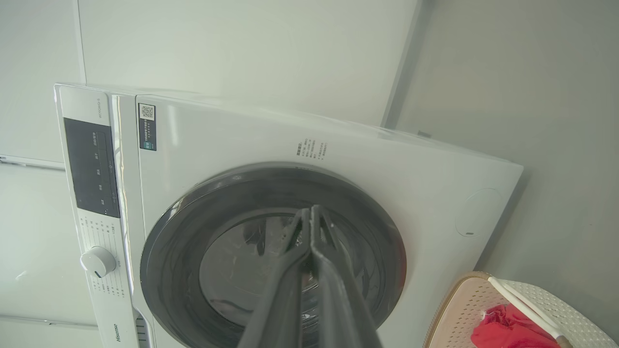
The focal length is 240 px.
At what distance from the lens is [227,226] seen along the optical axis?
397 mm

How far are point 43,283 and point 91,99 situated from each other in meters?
1.35

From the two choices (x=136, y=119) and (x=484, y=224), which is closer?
(x=136, y=119)

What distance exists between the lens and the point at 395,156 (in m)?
0.40

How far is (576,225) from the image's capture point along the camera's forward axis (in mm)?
372

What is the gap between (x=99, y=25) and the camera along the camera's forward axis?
0.71 metres

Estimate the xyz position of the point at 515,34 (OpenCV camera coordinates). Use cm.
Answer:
(42.4, -32.4, 46.7)

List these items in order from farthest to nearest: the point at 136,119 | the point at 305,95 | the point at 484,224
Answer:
1. the point at 305,95
2. the point at 484,224
3. the point at 136,119

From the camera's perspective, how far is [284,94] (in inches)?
34.34

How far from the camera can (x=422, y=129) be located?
843 millimetres

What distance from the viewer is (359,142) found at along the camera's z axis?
382mm

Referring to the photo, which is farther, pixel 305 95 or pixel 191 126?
pixel 305 95

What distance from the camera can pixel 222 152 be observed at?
0.36 meters

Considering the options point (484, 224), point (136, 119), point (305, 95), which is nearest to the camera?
point (136, 119)

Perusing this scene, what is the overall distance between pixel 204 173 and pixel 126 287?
296mm

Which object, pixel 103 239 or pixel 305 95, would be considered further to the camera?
pixel 305 95

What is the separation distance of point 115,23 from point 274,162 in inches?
31.74

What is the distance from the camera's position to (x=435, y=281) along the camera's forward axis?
1.688 feet

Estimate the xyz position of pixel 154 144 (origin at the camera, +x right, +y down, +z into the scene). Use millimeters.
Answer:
(-229, -71, 352)

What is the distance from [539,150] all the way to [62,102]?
0.82 meters

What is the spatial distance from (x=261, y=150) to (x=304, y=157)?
0.07 meters

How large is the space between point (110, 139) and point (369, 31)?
0.85 meters

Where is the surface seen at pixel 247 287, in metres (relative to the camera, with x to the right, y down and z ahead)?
(-0.124, 0.193, 0.477)
